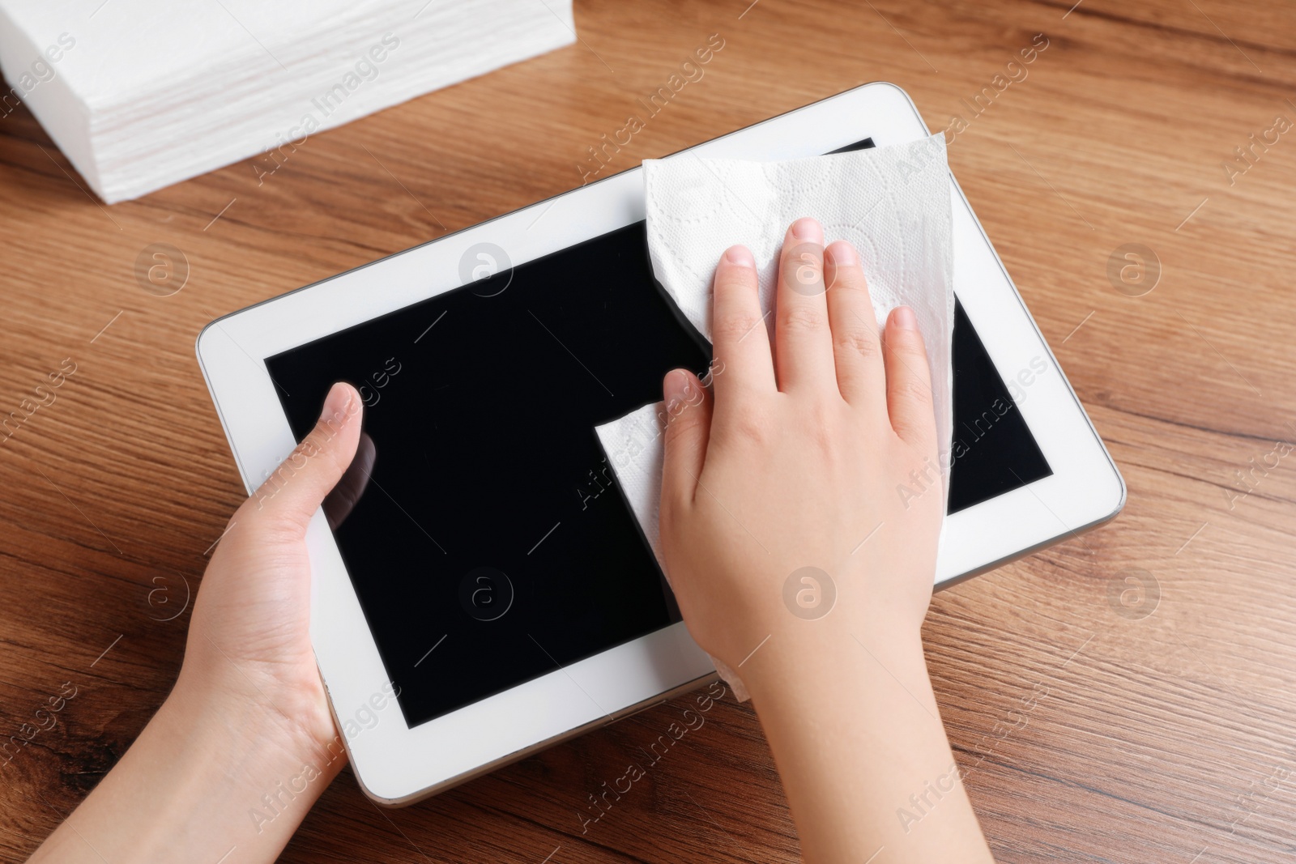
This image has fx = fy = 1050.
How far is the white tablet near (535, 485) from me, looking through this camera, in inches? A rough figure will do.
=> 13
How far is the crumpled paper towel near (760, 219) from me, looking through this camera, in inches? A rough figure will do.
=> 13
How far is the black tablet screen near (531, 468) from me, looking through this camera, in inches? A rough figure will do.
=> 13
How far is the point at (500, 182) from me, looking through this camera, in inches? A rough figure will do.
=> 17
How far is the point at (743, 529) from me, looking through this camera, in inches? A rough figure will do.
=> 13
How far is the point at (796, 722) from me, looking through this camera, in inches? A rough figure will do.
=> 12
